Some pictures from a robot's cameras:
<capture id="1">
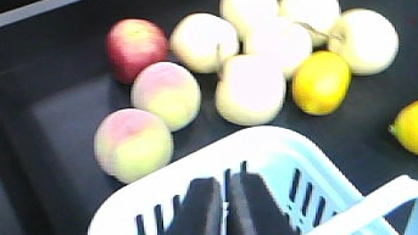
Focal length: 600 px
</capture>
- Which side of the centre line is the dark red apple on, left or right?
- left
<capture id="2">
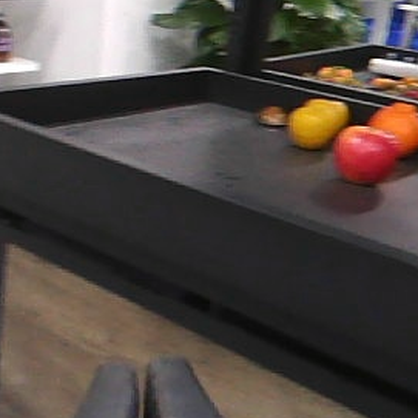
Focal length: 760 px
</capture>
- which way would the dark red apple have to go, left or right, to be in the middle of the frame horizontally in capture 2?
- left
